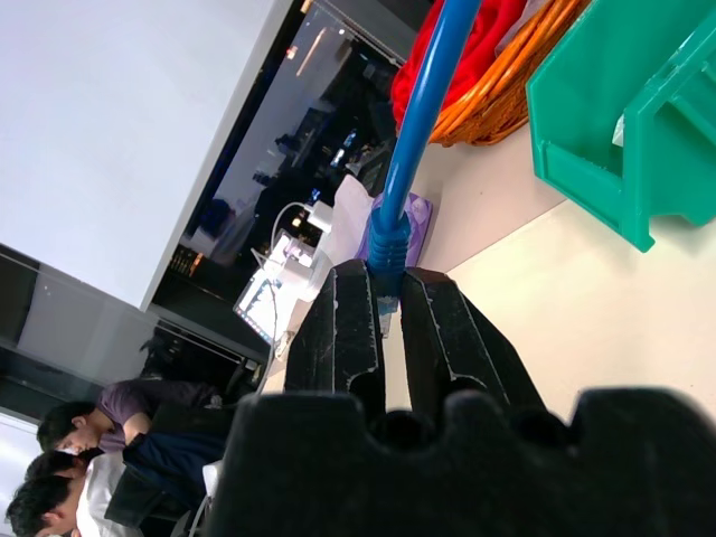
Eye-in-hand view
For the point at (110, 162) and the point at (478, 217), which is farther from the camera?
point at (110, 162)
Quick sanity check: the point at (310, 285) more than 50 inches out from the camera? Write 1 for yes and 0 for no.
0
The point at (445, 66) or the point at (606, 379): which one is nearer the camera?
point at (445, 66)
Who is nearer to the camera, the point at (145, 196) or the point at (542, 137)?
point at (542, 137)
